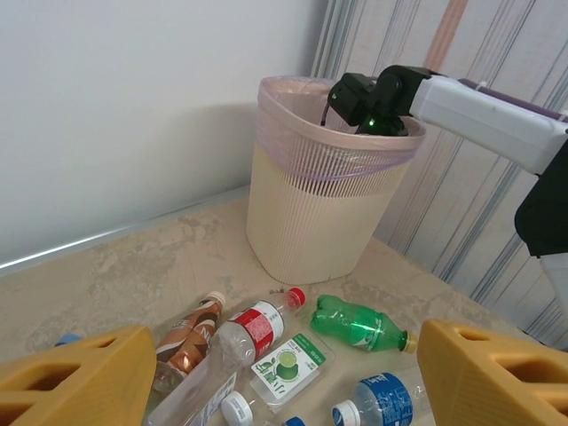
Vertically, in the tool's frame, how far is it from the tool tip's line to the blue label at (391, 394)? Down 12.1 in.
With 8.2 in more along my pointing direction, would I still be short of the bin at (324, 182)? Yes.
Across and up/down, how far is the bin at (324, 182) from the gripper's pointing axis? Right 2.3 in, down 4.2 in.
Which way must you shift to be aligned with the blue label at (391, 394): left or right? Right.
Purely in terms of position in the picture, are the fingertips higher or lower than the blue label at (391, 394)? Higher.
